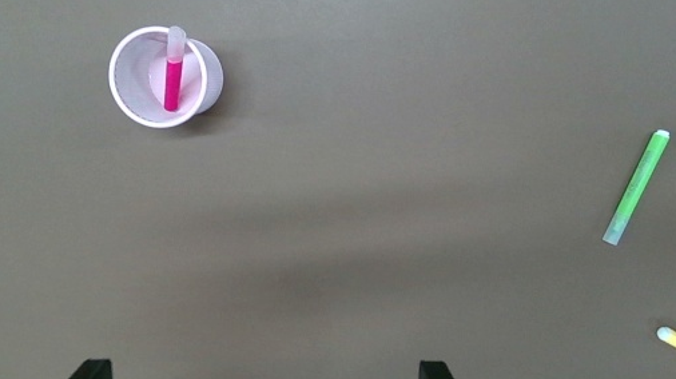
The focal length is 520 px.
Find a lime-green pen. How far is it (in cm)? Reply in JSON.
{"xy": [660, 139], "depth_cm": 53.3}
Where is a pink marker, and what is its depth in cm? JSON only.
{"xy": [177, 39], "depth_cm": 44.7}
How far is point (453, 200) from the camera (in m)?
0.567
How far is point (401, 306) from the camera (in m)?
0.592
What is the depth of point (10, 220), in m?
0.595
